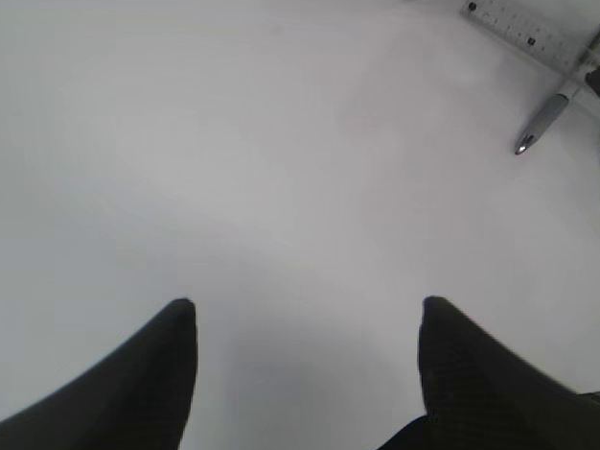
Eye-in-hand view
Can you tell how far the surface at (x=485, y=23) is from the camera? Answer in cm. 33.0 cm.
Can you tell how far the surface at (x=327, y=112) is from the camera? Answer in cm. 31.0 cm.
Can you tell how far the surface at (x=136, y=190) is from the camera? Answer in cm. 28.8 cm.
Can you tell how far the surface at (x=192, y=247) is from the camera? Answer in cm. 29.4 cm.
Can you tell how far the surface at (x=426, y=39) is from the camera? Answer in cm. 32.3 cm.
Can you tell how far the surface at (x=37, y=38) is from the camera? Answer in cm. 27.9 cm.
